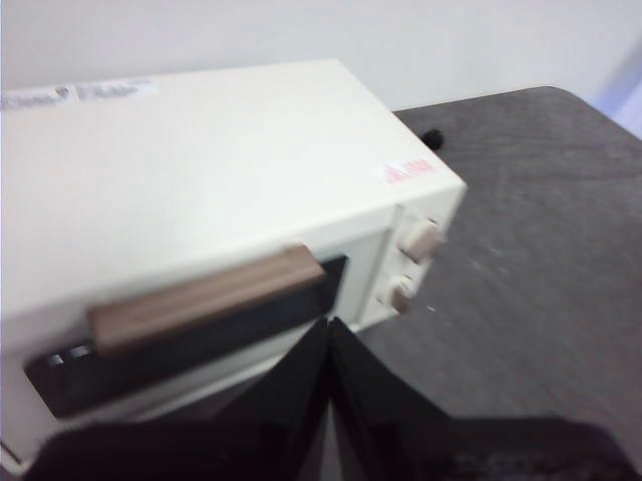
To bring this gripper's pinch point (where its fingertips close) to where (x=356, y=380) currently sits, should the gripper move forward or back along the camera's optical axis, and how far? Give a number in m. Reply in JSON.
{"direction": "back", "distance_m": 0.031}

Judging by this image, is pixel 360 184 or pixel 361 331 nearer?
pixel 360 184

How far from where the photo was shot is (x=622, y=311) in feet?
1.868

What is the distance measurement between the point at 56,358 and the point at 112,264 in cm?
7.1

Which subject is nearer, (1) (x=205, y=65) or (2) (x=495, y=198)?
(1) (x=205, y=65)

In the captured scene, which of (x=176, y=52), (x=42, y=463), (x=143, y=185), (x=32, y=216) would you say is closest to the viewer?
(x=42, y=463)

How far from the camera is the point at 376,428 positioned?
0.227 ft

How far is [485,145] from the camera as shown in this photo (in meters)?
0.786

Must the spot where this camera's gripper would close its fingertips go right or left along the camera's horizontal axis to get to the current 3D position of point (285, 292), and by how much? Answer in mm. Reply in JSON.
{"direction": "left", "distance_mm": 28}

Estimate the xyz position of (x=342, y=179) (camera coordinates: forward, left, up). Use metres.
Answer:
(0.329, -0.010, 0.045)

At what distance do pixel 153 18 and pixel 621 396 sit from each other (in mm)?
663

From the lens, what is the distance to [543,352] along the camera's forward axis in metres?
0.508

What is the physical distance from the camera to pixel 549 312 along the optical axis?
21.63 inches

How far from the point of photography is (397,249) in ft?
1.238

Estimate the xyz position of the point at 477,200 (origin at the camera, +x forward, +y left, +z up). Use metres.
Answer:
(0.678, -0.222, 0.060)

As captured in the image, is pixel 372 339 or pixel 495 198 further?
pixel 495 198

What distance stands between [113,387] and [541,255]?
535 millimetres

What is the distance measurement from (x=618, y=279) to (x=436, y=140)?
33.4 centimetres

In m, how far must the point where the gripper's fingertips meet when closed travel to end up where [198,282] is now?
0.163

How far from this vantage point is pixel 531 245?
0.628 meters

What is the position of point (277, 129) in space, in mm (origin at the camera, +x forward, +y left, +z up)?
(360, 41, 88)

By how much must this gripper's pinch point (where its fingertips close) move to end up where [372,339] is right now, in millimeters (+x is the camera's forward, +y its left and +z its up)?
(362, -46, -75)

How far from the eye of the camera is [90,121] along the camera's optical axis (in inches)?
13.01

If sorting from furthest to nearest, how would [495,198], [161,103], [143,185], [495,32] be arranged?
[495,32] → [495,198] → [161,103] → [143,185]

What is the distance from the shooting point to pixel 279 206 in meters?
0.300

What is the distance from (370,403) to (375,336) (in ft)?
1.359

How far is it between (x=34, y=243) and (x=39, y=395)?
10.3 centimetres
